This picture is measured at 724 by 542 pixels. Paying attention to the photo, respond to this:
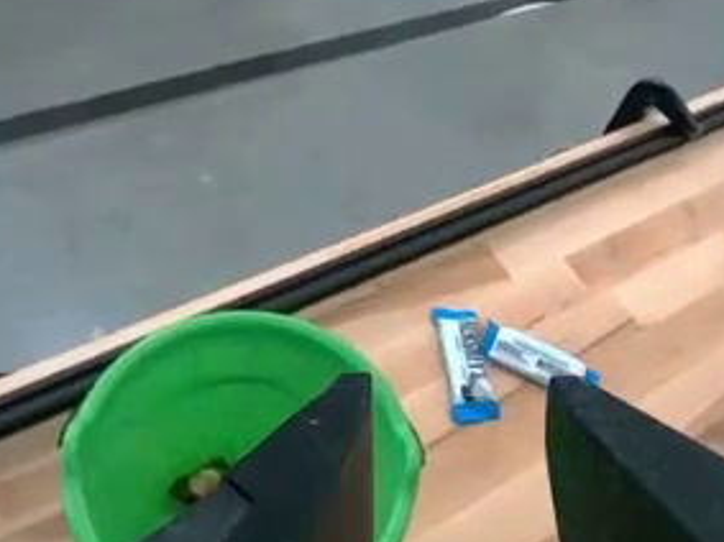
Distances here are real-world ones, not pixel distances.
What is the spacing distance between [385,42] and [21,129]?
92.7 cm

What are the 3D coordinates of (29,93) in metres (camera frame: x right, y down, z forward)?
(-0.742, -0.398, 1.869)

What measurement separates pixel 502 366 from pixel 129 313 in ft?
3.56

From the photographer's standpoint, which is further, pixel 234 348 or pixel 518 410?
pixel 518 410

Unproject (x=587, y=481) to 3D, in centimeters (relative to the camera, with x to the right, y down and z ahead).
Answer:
(2.4, 2.3, 8.9)

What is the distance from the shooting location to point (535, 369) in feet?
2.01

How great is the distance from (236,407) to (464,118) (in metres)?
1.65

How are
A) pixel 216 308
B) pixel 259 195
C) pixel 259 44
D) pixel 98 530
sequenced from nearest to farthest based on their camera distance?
pixel 98 530, pixel 216 308, pixel 259 195, pixel 259 44

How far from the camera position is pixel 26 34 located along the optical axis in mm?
1981

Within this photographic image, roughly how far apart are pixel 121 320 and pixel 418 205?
0.68 metres

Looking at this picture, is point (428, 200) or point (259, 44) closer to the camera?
point (428, 200)

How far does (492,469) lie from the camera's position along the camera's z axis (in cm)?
56.6

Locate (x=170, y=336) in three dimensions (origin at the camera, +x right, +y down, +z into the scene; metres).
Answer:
(-0.100, 0.034, 0.436)

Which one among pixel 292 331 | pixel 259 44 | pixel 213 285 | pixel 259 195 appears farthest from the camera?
pixel 259 44

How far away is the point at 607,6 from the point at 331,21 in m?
0.87

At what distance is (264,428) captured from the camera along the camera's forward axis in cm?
50.2

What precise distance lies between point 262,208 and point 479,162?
0.54 m

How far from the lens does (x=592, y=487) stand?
0.286 ft

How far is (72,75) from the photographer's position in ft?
6.31

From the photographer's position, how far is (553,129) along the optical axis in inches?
81.63

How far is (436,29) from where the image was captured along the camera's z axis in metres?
2.25

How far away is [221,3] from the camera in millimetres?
2167

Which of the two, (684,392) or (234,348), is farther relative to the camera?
(684,392)
